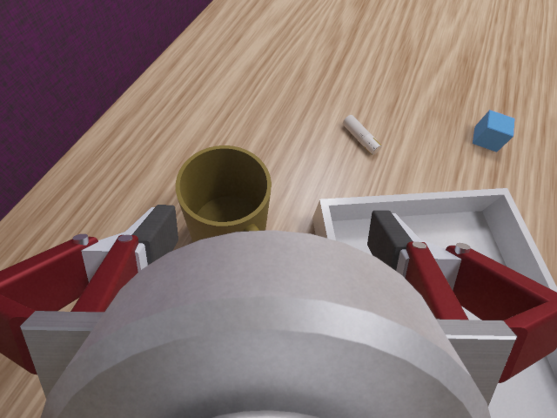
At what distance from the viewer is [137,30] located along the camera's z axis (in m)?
0.539

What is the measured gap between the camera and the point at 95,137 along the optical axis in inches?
13.64

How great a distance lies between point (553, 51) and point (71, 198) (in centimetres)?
65.0

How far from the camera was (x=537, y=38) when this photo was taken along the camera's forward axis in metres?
0.499

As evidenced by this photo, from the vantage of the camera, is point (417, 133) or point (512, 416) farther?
point (417, 133)

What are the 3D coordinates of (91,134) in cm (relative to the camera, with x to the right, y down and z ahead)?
(-19.2, -7.6, 34.8)

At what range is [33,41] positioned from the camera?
39.0cm

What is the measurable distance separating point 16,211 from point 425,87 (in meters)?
0.463

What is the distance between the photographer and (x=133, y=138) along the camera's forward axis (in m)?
0.350

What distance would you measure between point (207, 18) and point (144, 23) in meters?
0.161

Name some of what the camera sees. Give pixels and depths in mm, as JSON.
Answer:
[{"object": "block", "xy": [493, 131], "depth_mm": 365}, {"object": "mug", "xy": [224, 192], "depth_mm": 315}, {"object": "battery", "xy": [362, 134], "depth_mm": 363}]

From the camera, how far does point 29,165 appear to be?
0.452 m

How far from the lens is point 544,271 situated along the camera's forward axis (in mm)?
280

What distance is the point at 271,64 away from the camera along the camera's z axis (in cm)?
42.2

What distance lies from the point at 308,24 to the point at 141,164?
0.303m

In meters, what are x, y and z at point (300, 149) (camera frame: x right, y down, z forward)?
(0.024, -0.064, 0.363)

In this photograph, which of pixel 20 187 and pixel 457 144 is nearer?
pixel 457 144

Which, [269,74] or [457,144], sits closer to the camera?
[457,144]
